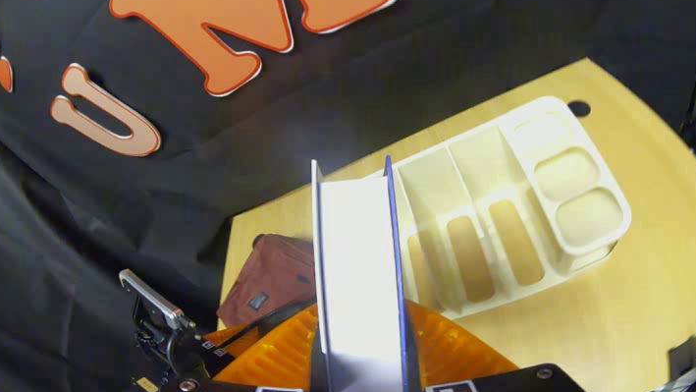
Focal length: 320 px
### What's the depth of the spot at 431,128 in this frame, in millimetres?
Close to 679 millimetres.

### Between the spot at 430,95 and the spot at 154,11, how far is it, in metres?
Around 0.524 metres, point to point.

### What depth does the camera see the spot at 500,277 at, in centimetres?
45.0 centimetres or so.

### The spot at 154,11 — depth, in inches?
That's 12.5 inches.

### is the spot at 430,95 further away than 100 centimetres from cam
nope

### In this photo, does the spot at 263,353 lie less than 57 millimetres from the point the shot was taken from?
nope

